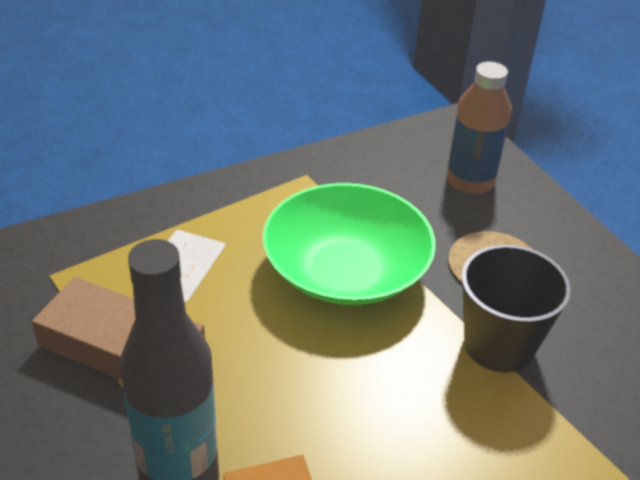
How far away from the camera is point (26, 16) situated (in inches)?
98.57

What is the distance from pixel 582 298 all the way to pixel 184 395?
43.2cm

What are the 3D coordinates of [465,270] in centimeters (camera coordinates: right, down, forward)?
(12.1, 2.5, 74.1)

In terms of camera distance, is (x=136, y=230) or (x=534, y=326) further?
(x=136, y=230)

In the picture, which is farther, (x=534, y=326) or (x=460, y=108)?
(x=460, y=108)

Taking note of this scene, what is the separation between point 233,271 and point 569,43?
6.350 ft

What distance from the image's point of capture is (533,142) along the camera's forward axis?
2150 millimetres

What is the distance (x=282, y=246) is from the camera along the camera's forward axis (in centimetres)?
84.4

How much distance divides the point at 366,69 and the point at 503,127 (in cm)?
150.7

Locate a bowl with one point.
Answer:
(348,243)

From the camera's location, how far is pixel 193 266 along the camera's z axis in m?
0.845

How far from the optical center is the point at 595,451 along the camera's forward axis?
0.709 m

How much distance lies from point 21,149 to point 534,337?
160.5 cm

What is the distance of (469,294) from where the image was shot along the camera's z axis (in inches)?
28.35

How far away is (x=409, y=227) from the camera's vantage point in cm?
86.1

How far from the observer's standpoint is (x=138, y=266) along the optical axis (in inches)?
20.23

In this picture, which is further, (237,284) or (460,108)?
(460,108)

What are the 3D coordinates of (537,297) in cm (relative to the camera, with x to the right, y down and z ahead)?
(18.9, 5.0, 77.4)
